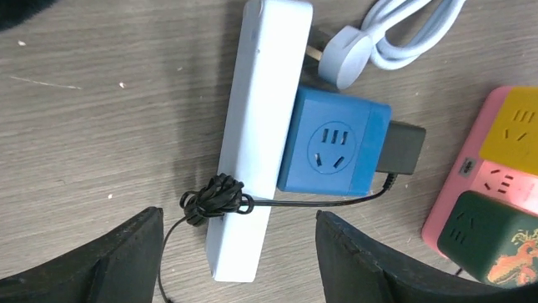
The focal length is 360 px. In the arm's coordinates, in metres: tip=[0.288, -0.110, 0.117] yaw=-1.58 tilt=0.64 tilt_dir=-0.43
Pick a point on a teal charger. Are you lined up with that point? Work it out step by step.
Teal charger: pixel (339, 126)
Spot straight below the gripper: (209, 176)
Error right in the picture ≈ 0.072 m
Error up in the picture ≈ 0.027 m
Picture right, in the arm's axes = (cos(yaw), sin(yaw)) = (cos(-1.58), sin(-1.58)) = (-0.009, -1.000)
Picture up, in the arm's axes = (-sin(yaw), cos(yaw)) = (1.000, -0.009)
Move = error right × picture right + error up × picture up = 0.072 × (-0.009, -1.000) + 0.027 × (1.000, -0.009) = (0.026, -0.072) m
Goal = tip + move = (0.288, -0.110) + (0.026, -0.072) = (0.314, -0.182) m
Length of the move = √(0.026² + (-0.072)²) = 0.077 m
Lined up (within 0.02 m)? 0.077 ≥ 0.02, so no
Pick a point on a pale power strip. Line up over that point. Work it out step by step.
Pale power strip: pixel (277, 20)
Spot straight below the gripper: (209, 176)
Error right in the picture ≈ 0.036 m
Error up in the picture ≈ 0.081 m
Picture right, in the arm's axes = (cos(yaw), sin(yaw)) = (cos(-1.58), sin(-1.58)) = (-0.009, -1.000)
Picture up, in the arm's axes = (-sin(yaw), cos(yaw)) = (1.000, -0.009)
Move = error right × picture right + error up × picture up = 0.036 × (-0.009, -1.000) + 0.081 × (1.000, -0.009) = (0.081, -0.037) m
Goal = tip + move = (0.288, -0.110) + (0.081, -0.037) = (0.369, -0.147) m
Length of the move = √(0.081² + (-0.037)²) = 0.089 m
Lined up already (within 0.02 m)? 0.089 ≥ 0.02, so no
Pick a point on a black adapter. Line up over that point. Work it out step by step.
Black adapter: pixel (404, 136)
Spot straight below the gripper: (209, 176)
Error right in the picture ≈ 0.134 m
Error up in the picture ≈ 0.014 m
Picture right, in the arm's axes = (cos(yaw), sin(yaw)) = (cos(-1.58), sin(-1.58)) = (-0.009, -1.000)
Picture up, in the arm's axes = (-sin(yaw), cos(yaw)) = (1.000, -0.009)
Move = error right × picture right + error up × picture up = 0.134 × (-0.009, -1.000) + 0.014 × (1.000, -0.009) = (0.013, -0.134) m
Goal = tip + move = (0.288, -0.110) + (0.013, -0.134) = (0.301, -0.244) m
Length of the move = √(0.013² + (-0.134)²) = 0.135 m
Lined up already (within 0.02 m)? 0.135 ≥ 0.02, so no
